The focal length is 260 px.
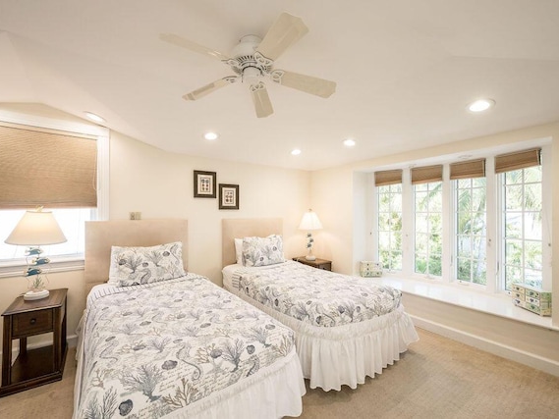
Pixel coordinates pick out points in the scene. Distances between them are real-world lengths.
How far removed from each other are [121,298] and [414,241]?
382 cm

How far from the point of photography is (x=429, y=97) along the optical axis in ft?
6.80

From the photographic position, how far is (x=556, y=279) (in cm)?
230

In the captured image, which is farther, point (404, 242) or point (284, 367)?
point (404, 242)

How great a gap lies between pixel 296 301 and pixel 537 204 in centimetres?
282

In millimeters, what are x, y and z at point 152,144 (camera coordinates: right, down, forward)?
(-1586, -807, 3185)

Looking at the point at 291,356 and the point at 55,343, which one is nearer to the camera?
the point at 291,356

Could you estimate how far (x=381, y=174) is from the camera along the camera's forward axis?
13.8ft

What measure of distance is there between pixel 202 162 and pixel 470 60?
3.04 m

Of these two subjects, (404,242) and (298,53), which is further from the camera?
(404,242)

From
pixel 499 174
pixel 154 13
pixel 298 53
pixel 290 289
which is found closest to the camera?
pixel 154 13

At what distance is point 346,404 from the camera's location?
190cm

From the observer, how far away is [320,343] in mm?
2032

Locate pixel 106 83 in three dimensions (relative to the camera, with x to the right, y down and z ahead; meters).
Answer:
(-1.33, -0.96, 1.95)

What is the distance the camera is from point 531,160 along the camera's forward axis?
275cm

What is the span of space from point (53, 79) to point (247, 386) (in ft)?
8.60

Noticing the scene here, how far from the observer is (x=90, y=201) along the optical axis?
282cm

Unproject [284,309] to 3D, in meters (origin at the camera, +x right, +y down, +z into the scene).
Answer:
(0.04, 0.91, 2.34)

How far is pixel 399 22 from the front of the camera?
4.35 ft

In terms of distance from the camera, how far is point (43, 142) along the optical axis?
2.58 m

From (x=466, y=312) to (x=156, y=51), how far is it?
3.67m

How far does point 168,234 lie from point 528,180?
4209mm

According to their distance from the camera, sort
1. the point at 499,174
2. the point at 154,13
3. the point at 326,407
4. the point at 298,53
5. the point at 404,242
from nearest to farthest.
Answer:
1. the point at 154,13
2. the point at 298,53
3. the point at 326,407
4. the point at 499,174
5. the point at 404,242
